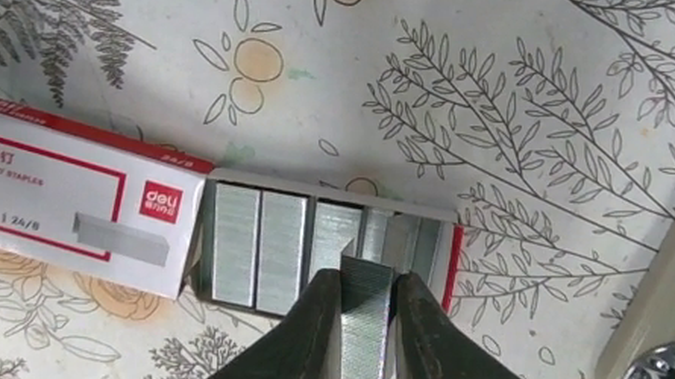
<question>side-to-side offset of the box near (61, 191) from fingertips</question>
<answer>left: 3.2 inches</answer>
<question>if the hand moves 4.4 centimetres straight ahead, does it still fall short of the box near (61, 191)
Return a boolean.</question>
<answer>false</answer>
